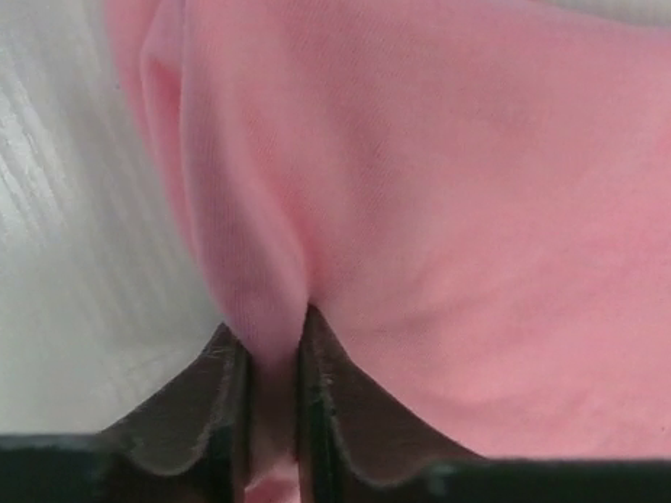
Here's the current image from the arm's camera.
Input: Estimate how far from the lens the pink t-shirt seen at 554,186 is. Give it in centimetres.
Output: 14.4 centimetres.
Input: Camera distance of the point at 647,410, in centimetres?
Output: 17.9 centimetres.
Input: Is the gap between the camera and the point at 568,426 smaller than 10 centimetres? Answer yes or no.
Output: No.
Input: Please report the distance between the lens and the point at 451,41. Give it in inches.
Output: 4.9 inches.
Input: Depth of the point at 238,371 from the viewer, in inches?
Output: 4.0 inches.
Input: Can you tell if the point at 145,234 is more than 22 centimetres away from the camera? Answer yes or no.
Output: No.
